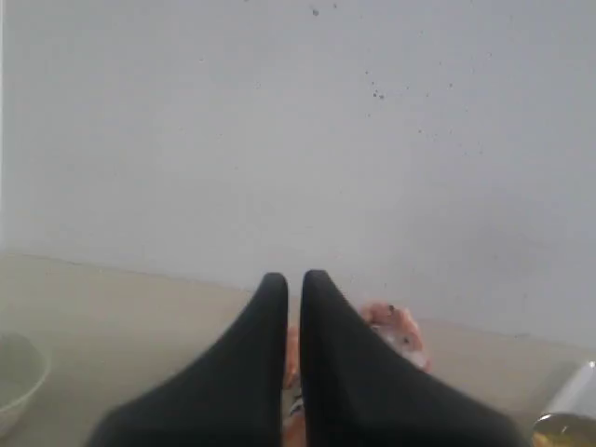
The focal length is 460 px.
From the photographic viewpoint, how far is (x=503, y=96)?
0.578 m

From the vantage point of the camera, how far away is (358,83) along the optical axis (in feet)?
1.898

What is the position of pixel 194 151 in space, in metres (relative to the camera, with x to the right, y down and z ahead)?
(-0.140, -0.070, 0.628)

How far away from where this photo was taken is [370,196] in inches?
25.19

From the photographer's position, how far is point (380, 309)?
1.514 feet

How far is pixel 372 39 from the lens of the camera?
0.559 m

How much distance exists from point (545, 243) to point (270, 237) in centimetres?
39.0

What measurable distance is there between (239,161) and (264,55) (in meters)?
0.144

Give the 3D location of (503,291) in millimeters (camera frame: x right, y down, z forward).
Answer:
(306, 132, 684)

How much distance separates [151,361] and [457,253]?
436mm

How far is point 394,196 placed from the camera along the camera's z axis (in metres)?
0.637

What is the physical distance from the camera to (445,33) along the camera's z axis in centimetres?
55.3

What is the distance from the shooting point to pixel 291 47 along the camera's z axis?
22.26 inches

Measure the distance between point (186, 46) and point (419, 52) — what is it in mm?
286

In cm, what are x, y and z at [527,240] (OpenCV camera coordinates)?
(32.7, 5.4, 65.3)

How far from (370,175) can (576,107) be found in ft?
0.877

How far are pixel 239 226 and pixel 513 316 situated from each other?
43.2cm

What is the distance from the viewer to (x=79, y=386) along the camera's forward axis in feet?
1.488
